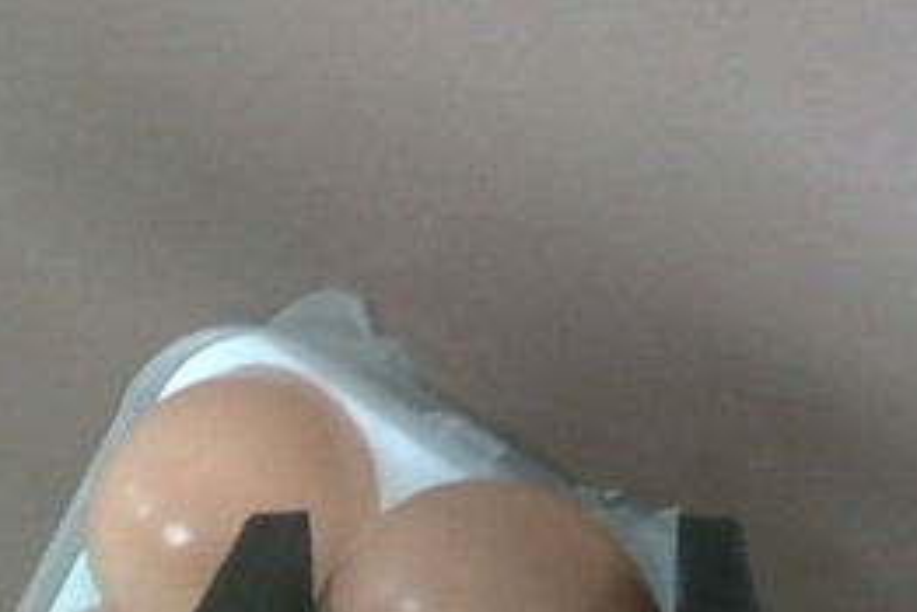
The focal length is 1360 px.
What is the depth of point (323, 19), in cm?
26.7
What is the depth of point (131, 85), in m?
0.278
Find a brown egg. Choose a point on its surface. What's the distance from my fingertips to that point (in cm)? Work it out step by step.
Where the fingertips would meet: pixel (500, 606), depth ≈ 16.4 cm
Brown egg: pixel (243, 442), depth ≈ 20.6 cm
Ahead = object depth - fingertip depth = 20.6 - 16.4 = 4.2 cm
Right of the fingertips ≈ -4.2 cm
Down from the fingertips ≈ -1.0 cm
Distance = √(ahead² + right² + down²) = √(4.2² + (-4.2)² + (-1.0)²) = 6.0 cm
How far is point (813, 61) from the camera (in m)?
0.237
